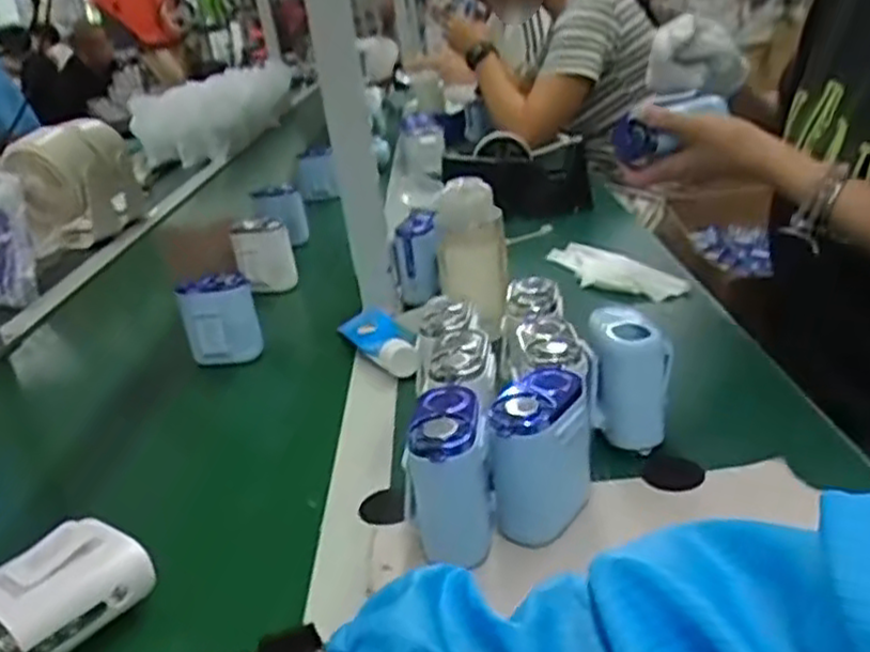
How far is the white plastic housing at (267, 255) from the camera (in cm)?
91.0
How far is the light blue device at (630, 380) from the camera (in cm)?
49.9
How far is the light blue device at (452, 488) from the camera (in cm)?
42.7
